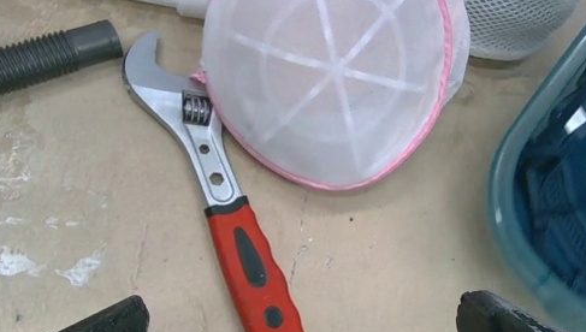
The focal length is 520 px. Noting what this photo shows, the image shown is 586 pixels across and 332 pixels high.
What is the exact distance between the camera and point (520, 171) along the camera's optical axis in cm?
36.3

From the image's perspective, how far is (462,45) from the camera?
1.162 feet

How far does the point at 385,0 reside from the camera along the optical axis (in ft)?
0.99

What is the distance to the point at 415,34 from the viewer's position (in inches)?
12.45

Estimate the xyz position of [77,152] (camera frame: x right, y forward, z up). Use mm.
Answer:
(-129, 325, 7)

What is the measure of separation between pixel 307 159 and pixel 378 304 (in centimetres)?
11.9

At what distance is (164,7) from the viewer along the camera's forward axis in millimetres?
371

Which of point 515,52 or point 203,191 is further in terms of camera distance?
point 515,52

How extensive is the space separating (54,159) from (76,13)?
0.321 ft

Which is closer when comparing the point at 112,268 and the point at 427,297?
the point at 112,268

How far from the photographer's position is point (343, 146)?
0.32 meters

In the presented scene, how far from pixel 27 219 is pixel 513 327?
27.9cm

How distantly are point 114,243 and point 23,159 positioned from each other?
0.07 m

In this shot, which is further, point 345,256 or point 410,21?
point 345,256

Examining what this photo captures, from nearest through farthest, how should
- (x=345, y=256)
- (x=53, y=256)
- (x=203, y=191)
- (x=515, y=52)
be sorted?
(x=53, y=256), (x=203, y=191), (x=345, y=256), (x=515, y=52)

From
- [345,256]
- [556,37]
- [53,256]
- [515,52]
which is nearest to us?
[53,256]

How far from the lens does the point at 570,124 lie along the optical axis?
1.190ft

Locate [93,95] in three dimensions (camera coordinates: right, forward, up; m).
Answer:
(-0.123, 0.338, 0.043)

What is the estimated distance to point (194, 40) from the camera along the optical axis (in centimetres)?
37.3

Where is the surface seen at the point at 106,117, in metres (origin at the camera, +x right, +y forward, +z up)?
(-0.115, 0.337, 0.029)

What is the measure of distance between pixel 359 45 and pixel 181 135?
12.5 centimetres

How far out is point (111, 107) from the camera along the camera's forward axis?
34.0cm

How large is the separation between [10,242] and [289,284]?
0.17 metres
